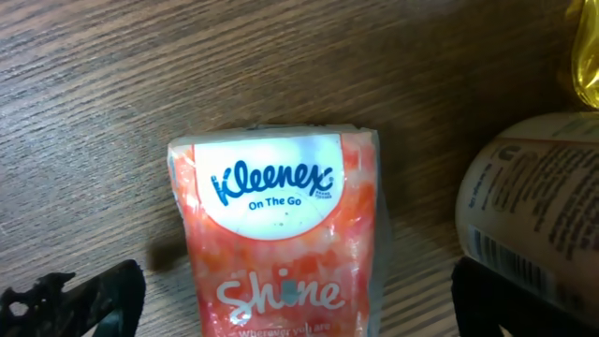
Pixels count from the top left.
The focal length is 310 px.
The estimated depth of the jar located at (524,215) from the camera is 7.9 centimetres.
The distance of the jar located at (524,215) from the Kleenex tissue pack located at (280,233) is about 6.4 centimetres.
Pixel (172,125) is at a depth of 9.6 centimetres.
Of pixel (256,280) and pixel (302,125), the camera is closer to pixel (256,280).
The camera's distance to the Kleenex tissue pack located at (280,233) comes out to 7.8 centimetres.
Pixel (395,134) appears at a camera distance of 10.6 centimetres.
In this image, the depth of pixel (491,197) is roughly 9.2 centimetres.
